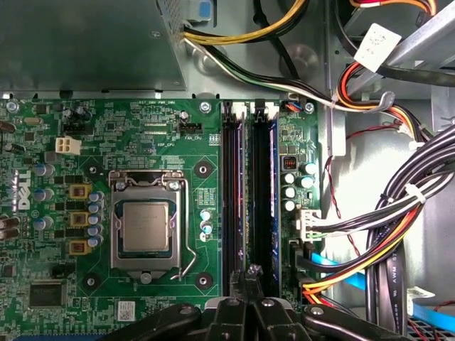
| width across the silver square processor at column 146, row 219 | 3 cm |
